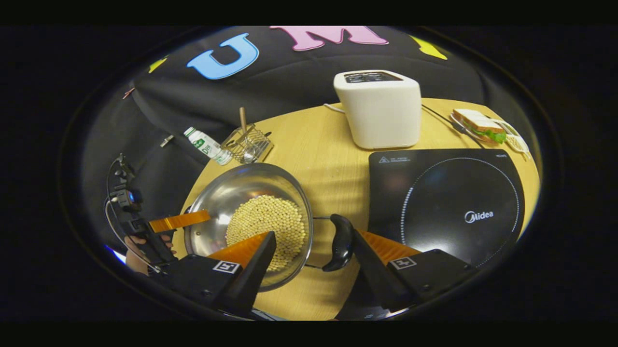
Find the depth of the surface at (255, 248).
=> 105 mm
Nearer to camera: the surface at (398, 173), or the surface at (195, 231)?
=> the surface at (398, 173)
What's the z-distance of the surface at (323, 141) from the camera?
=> 305 mm
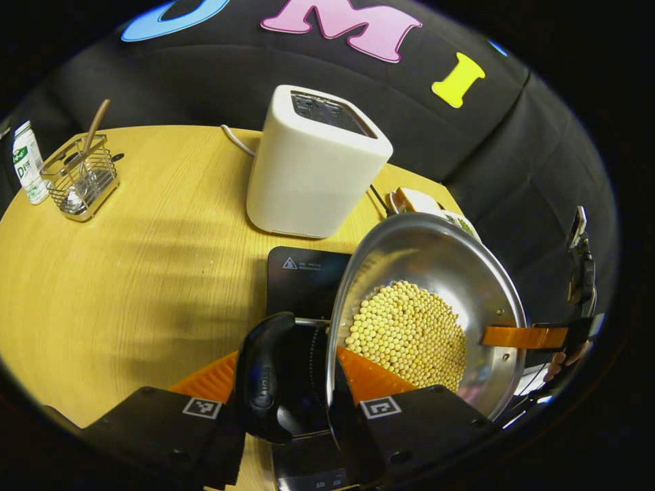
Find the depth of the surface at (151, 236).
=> 202 mm
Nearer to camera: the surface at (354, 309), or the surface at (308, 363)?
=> the surface at (308, 363)
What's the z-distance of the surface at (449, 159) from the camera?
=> 746 mm
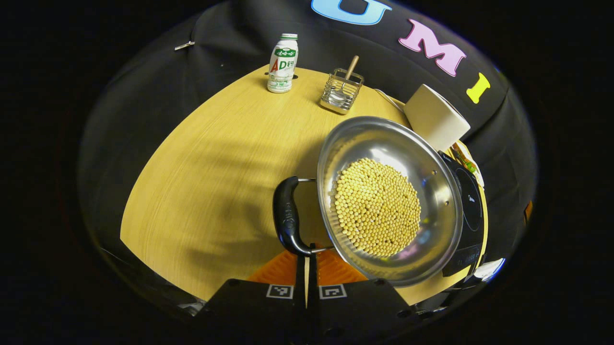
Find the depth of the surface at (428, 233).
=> 198 mm
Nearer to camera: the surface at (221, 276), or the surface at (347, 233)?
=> the surface at (221, 276)
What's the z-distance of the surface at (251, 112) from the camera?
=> 274 mm
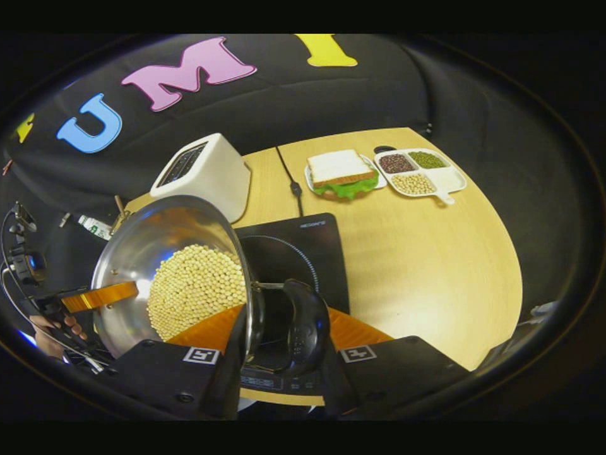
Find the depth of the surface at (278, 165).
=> 411 mm
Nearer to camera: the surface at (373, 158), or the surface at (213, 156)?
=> the surface at (213, 156)
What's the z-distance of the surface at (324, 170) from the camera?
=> 297 mm
